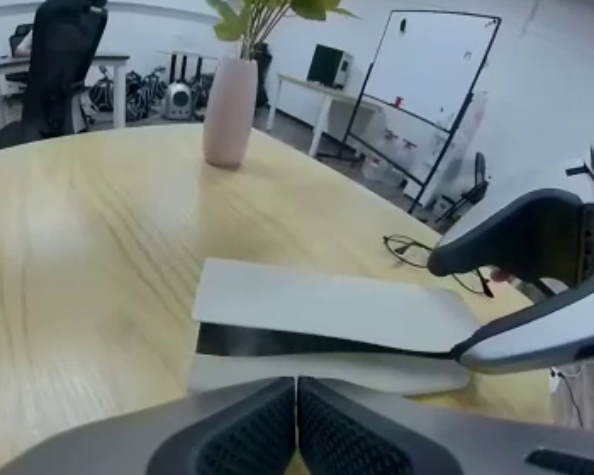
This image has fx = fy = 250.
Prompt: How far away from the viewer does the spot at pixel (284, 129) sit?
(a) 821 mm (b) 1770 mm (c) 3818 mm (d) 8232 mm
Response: c

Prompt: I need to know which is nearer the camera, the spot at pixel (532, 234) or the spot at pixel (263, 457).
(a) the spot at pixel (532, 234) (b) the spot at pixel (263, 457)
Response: b

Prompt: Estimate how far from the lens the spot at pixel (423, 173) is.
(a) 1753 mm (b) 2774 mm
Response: b

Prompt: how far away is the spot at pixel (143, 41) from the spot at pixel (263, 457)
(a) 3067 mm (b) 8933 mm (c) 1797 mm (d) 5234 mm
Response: d

